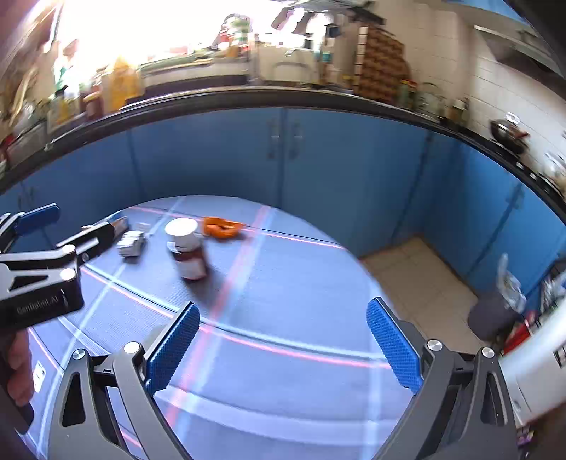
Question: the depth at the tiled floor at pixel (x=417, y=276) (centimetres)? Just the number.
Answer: 106.1

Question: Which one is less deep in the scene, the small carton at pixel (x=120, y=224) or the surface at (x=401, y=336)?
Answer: surface at (x=401, y=336)

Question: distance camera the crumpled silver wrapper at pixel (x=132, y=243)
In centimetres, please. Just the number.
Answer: 25.0

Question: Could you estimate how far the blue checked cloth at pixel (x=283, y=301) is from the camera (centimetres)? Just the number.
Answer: 23.3

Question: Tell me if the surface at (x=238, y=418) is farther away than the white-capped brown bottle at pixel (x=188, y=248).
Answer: no

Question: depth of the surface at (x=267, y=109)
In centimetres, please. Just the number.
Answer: 45.3

